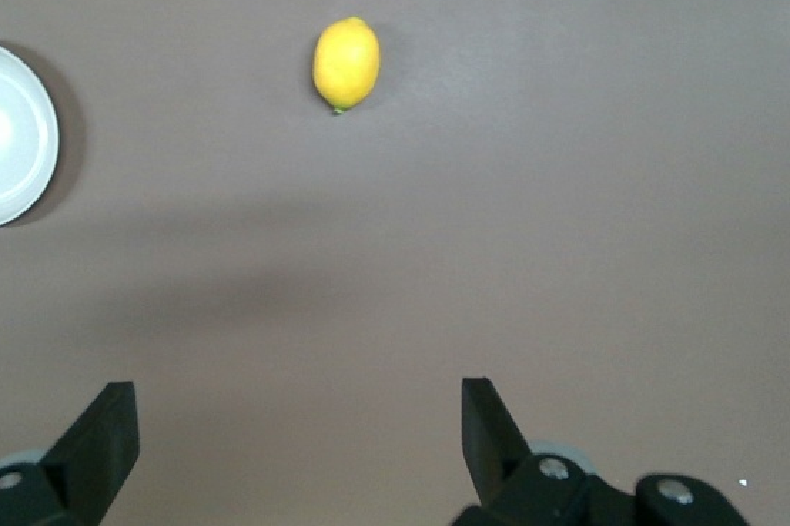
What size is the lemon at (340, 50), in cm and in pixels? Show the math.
Physical span ≈ 7.8 cm
Opposite edges: (328, 25), (364, 98)
Span in the image = sqrt((364 - 328)^2 + (98 - 25)^2) = 81 px
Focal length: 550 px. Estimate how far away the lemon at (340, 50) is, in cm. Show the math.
Depth = focal length * physical span / span in the image = 550 * 7.8 / 81 = 53.0 cm
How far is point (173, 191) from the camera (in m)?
0.58
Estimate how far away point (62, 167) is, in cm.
58.2
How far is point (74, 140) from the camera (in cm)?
57.9
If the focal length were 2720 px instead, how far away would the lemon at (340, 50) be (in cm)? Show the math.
Depth = focal length * physical span / span in the image = 2720 * 7.8 / 81 = 261.9 cm
